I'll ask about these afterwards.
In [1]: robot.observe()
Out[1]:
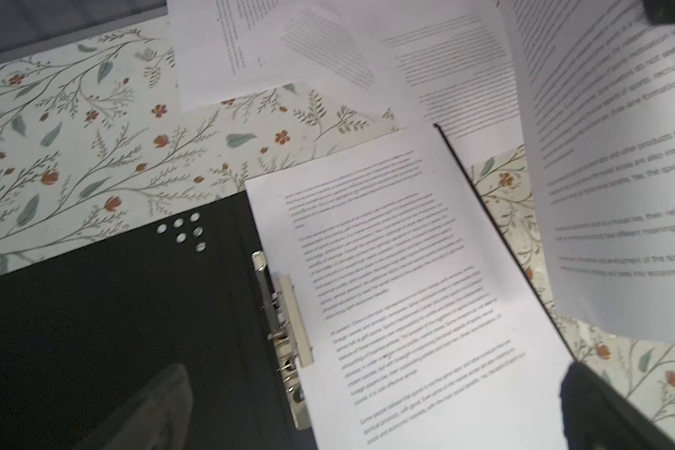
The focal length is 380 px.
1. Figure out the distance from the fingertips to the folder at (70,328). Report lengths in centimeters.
33.7 centimetres
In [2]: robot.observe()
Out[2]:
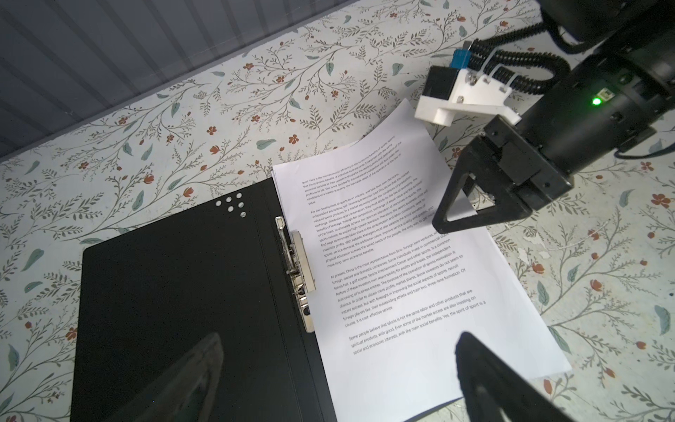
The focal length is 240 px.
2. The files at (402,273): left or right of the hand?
right
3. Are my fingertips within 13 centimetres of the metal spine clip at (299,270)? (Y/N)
N
